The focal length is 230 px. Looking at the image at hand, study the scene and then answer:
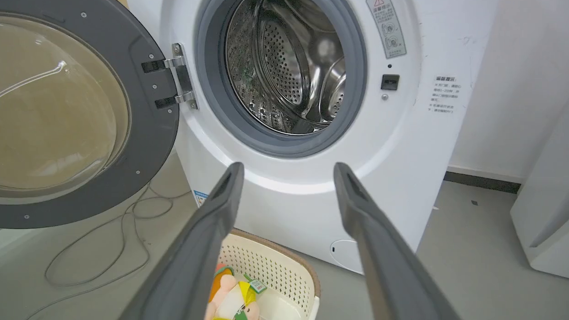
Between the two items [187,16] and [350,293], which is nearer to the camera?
[187,16]

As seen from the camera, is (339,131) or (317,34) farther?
(317,34)

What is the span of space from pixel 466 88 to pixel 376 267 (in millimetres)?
303

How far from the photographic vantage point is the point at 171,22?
16.80 inches

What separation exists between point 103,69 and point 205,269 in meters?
0.466

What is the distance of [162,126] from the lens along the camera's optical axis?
1.567 ft

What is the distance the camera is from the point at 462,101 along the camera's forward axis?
27.4cm

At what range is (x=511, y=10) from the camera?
0.544 meters

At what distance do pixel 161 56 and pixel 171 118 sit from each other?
12.3cm

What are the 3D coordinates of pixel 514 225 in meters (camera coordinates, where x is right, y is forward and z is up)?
(0.660, 0.621, -0.188)

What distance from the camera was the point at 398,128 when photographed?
1.112 ft

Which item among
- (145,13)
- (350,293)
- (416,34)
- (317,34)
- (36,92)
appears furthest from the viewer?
(317,34)

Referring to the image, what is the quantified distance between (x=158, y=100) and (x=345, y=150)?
1.269 feet

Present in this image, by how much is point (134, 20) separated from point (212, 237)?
0.473m

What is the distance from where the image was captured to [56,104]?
35.7 centimetres

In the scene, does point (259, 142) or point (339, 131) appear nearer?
point (339, 131)

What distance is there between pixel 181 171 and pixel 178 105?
25.26 inches

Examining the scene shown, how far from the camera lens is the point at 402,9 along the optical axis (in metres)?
0.264

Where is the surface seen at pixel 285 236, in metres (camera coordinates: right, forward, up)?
(0.001, 0.588, -0.200)

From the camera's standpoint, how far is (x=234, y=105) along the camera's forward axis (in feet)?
1.733

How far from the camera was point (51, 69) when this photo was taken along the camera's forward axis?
336mm

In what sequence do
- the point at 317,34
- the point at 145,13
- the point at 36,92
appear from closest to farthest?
the point at 36,92
the point at 145,13
the point at 317,34

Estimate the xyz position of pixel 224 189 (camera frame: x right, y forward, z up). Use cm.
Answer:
(-2.5, 9.3, -1.2)
